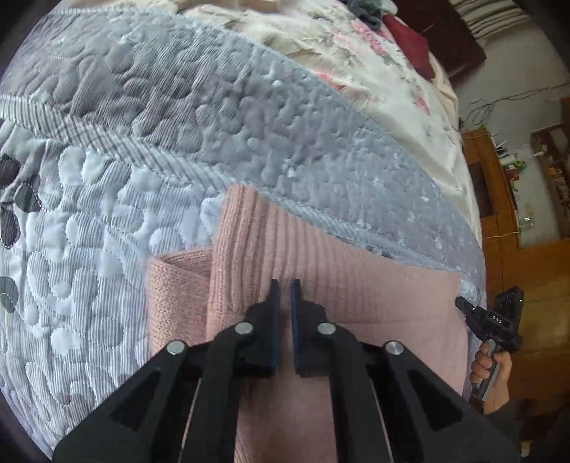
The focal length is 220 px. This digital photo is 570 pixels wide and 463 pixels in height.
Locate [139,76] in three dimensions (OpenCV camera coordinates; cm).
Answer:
(-9.7, -10.4, 9.1)

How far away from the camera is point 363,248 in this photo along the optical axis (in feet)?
0.705

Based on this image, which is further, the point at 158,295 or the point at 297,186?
the point at 297,186

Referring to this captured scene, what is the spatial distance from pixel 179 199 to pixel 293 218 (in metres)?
0.079

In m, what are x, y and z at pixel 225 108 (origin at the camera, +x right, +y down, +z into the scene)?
(-0.045, -0.093, 0.138)

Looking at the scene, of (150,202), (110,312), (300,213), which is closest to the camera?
(110,312)

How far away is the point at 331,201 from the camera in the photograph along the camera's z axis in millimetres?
205

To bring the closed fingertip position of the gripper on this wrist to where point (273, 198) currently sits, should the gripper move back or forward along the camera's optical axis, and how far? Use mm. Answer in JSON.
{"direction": "forward", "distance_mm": 32}

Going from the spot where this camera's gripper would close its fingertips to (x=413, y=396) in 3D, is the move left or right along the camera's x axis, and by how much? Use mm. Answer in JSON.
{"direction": "right", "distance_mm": 38}

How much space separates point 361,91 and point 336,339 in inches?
11.00

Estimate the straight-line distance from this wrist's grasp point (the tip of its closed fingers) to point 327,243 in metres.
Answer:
0.058

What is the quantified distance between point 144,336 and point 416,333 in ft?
0.832

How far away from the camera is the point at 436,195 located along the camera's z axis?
0.337m

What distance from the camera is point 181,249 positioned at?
114 mm

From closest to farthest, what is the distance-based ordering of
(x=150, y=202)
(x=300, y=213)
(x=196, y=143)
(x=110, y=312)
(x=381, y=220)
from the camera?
1. (x=110, y=312)
2. (x=150, y=202)
3. (x=196, y=143)
4. (x=300, y=213)
5. (x=381, y=220)

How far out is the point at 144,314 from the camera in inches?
3.68

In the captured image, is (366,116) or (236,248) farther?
(366,116)

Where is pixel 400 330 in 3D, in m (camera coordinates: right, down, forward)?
(0.114, 0.096, 0.181)

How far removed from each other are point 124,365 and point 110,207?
8.6 cm

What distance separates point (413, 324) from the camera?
0.197m

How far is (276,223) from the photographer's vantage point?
0.144 meters

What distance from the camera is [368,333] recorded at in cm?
15.6

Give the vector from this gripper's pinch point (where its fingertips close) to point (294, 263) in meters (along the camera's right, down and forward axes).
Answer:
(0.005, -0.016, 0.008)

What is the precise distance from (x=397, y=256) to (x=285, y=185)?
6.78 inches

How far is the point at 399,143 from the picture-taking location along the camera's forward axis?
0.288 metres

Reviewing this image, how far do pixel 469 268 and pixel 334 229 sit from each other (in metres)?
0.461

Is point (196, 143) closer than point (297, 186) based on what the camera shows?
Yes
